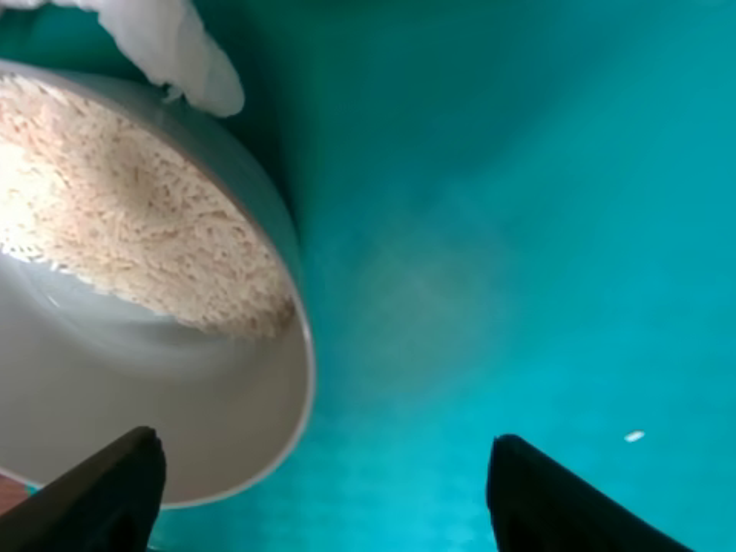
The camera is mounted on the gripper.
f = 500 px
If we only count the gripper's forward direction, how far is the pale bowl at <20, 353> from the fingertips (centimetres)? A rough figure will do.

I'd say 5 centimetres.

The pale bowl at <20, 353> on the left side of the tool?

yes

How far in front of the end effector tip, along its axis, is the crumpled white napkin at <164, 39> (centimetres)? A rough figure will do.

About 3 centimetres.

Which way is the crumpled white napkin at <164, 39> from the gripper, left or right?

Left.

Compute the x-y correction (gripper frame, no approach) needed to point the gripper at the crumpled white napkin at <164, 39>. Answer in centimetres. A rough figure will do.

You'd move 3 centimetres left and 7 centimetres up.

